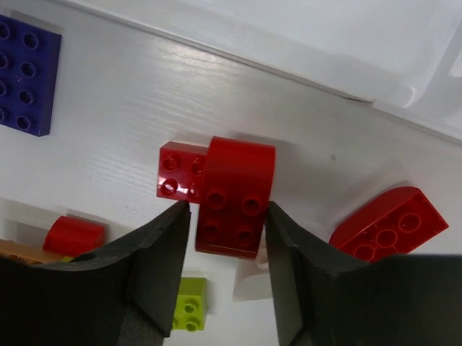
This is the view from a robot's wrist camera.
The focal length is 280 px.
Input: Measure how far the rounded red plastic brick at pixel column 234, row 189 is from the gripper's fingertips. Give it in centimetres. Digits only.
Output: 1.8
